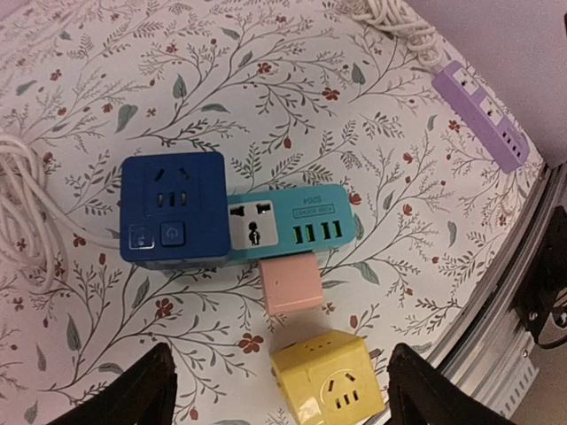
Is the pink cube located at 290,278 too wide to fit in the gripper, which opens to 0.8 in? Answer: Yes
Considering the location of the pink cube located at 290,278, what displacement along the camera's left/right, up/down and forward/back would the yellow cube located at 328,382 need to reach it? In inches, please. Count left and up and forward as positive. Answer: 0.9, 2.3, 1.9
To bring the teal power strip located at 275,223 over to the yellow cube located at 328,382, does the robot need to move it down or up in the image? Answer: down
